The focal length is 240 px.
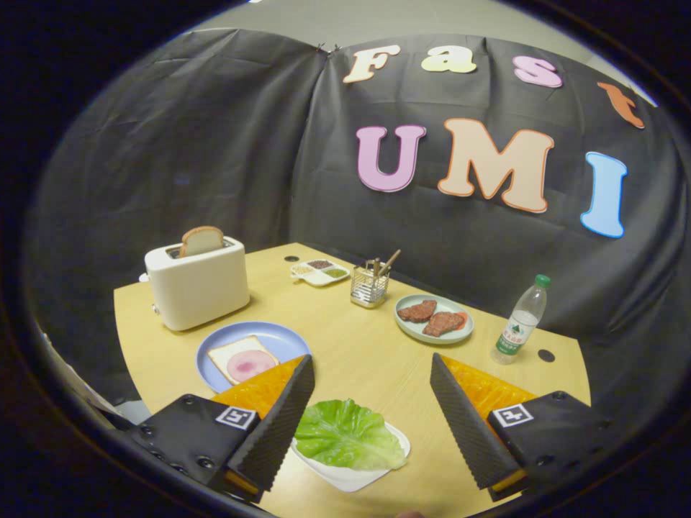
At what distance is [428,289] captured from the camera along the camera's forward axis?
32.12 inches

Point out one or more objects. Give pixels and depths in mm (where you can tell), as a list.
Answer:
- crinkled green lettuce leaf [347,434]: 228 mm
- white tray [351,476]

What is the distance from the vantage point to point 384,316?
561mm

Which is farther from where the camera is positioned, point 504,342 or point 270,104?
point 270,104

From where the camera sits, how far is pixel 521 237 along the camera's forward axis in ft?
1.847

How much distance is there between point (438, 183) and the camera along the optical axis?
0.696 m

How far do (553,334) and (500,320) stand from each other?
0.184 m

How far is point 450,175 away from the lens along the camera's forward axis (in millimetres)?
662

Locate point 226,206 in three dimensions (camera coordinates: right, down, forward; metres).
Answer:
(-0.498, -0.250, 0.867)

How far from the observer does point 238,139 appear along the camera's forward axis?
79.9 centimetres

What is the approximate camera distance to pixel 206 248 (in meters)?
0.419

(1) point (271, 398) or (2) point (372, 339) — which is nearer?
(1) point (271, 398)

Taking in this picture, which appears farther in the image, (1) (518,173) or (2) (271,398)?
(1) (518,173)

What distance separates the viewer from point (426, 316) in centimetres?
53.8

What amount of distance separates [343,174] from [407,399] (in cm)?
91.7

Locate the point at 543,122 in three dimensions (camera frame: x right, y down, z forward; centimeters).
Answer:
(58.1, -50.9, 40.3)

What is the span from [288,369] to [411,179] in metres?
0.787

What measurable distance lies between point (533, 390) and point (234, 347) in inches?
23.15
